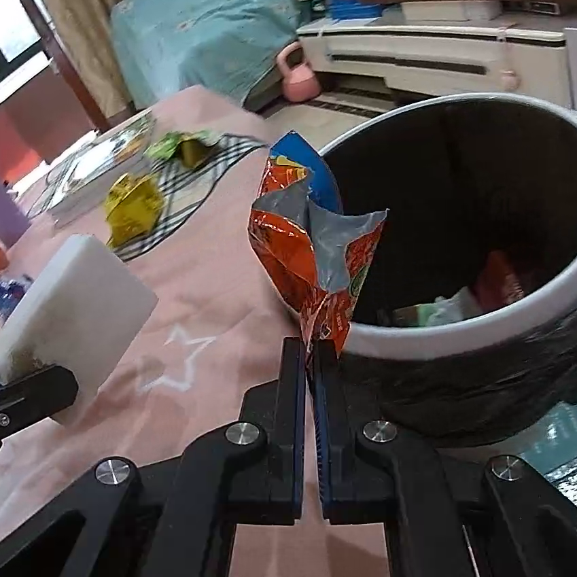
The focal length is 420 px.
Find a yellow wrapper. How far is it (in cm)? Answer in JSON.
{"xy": [132, 202], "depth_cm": 35.1}
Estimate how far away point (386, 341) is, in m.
0.16
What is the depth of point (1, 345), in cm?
13.6
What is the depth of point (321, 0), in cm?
153.8
